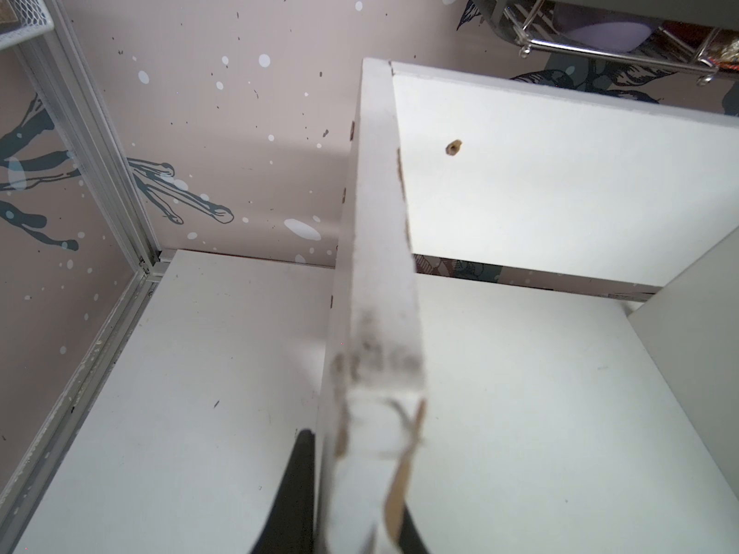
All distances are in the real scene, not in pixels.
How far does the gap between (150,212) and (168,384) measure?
0.264 m

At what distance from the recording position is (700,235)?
0.182m

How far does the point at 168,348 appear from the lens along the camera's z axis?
39.3 centimetres

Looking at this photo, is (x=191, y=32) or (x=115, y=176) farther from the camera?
(x=115, y=176)

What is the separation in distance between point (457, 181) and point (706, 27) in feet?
0.642

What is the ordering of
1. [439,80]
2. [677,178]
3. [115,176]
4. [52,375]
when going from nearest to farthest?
[439,80] < [677,178] < [52,375] < [115,176]

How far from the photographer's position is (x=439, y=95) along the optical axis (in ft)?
0.461

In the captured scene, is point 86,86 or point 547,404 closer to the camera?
point 547,404

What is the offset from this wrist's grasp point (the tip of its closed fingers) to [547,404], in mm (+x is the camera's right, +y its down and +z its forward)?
(106, 17, 87)

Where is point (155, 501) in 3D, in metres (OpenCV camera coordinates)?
(-0.217, 0.212, 0.299)

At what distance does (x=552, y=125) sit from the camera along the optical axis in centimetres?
15.5

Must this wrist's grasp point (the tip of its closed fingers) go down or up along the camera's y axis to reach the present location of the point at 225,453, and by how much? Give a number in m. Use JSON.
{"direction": "down", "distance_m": 0.134}

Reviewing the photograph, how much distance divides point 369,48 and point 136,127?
0.315 meters

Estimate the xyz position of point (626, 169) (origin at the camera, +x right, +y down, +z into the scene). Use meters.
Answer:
(0.125, -0.050, 0.164)

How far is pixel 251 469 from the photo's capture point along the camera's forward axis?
332 millimetres

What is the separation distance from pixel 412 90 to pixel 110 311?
1.780ft

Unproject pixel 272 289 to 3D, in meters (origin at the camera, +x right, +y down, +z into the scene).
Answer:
(-0.155, 0.018, 0.477)

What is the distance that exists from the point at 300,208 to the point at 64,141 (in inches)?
11.88

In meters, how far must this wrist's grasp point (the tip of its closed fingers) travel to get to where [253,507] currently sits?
0.299

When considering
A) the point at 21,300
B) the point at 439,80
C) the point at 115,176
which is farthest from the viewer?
the point at 115,176

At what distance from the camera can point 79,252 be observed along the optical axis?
1.253ft

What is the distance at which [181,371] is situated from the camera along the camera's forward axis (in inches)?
14.88

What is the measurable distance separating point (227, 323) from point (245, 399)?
0.109m

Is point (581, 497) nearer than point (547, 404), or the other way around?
point (581, 497)

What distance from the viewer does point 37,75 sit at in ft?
0.986

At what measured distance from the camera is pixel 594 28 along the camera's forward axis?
0.194m

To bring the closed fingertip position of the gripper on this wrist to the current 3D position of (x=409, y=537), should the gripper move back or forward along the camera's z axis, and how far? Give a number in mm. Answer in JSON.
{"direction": "back", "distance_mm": 27}
